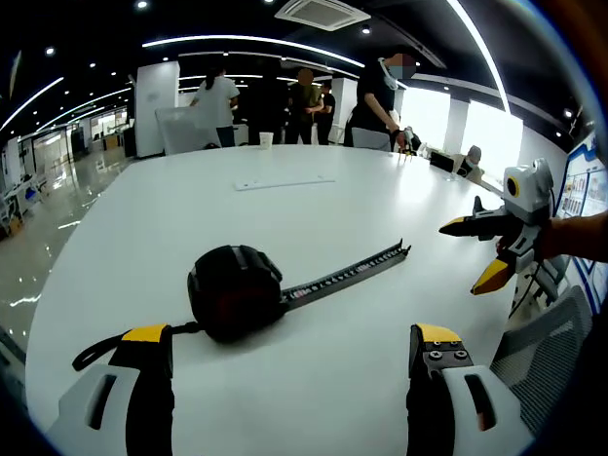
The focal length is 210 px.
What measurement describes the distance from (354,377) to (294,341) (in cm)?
7.3

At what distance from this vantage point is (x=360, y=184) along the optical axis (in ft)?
2.093

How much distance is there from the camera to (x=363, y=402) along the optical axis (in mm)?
133

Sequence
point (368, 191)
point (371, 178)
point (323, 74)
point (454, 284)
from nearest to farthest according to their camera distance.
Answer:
point (454, 284) → point (368, 191) → point (371, 178) → point (323, 74)

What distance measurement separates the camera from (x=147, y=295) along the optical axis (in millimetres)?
201

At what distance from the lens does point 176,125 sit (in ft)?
2.815

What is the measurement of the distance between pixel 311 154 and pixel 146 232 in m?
0.820

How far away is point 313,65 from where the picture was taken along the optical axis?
13.741 ft

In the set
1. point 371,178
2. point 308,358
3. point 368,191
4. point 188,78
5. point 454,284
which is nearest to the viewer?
point 308,358

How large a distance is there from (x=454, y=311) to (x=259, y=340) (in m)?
0.273

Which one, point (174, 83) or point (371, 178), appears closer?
point (371, 178)

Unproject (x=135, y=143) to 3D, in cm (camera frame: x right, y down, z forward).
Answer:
(-380.1, -196.2, 321.0)

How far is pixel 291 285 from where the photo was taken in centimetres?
25.6

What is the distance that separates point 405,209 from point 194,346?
563 mm

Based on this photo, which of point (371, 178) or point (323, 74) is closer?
point (371, 178)

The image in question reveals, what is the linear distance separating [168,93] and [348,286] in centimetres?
509.7

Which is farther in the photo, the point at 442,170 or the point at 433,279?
the point at 442,170

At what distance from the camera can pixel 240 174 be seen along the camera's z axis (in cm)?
60.2

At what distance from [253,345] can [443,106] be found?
20.480ft

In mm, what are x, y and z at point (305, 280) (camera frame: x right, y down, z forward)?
(2, 69, 266)

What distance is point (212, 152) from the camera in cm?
89.4

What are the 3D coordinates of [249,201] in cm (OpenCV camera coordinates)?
(-12.2, -6.1, 45.2)

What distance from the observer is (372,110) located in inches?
54.09
